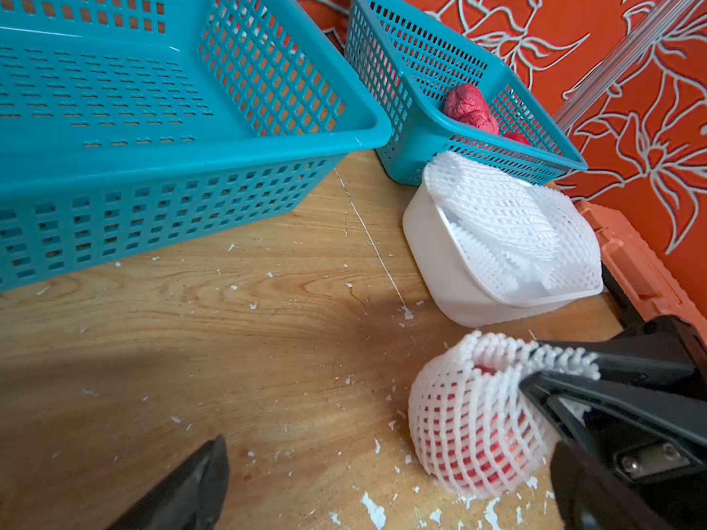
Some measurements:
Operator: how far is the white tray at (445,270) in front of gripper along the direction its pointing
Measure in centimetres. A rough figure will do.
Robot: Approx. 20 centimetres
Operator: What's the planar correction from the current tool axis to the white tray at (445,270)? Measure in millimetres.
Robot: Right by 47 millimetres and down by 44 millimetres
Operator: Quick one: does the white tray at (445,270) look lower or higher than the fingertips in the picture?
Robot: Higher
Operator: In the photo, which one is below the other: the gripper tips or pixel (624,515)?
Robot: Pixel (624,515)
